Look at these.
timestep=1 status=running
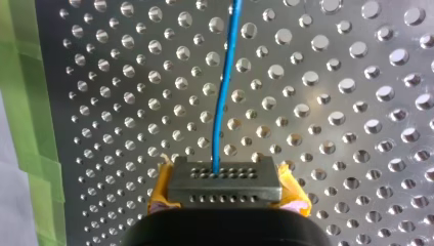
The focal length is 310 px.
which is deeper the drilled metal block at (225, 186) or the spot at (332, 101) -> the spot at (332, 101)
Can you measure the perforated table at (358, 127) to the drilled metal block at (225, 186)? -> 109 mm
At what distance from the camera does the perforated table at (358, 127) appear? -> 180 mm
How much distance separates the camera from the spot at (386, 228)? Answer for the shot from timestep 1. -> 201 mm
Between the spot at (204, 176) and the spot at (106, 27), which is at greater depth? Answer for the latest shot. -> the spot at (106, 27)
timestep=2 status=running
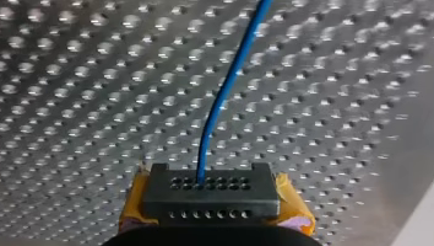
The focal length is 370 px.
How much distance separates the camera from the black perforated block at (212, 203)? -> 108 mm
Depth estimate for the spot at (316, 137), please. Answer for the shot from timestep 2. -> 279 mm
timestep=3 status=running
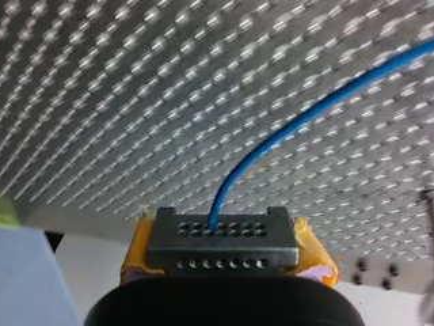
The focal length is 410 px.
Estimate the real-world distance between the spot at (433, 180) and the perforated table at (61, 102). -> 294 mm
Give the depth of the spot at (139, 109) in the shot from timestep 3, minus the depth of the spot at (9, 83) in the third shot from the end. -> 61 mm
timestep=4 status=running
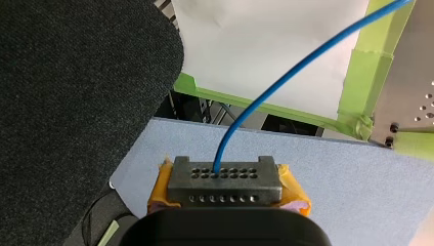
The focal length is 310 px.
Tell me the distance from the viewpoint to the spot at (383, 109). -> 397 mm
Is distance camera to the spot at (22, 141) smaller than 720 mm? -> yes
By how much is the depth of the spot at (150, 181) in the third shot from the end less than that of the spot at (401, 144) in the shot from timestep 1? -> 59 mm
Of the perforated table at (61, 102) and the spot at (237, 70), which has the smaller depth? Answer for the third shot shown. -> the spot at (237, 70)
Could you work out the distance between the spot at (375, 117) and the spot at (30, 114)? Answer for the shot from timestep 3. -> 278 mm
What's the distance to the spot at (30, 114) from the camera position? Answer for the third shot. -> 354 mm
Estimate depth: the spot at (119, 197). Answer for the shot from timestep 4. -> 814 mm
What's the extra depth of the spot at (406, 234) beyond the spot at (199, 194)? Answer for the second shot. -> 243 mm
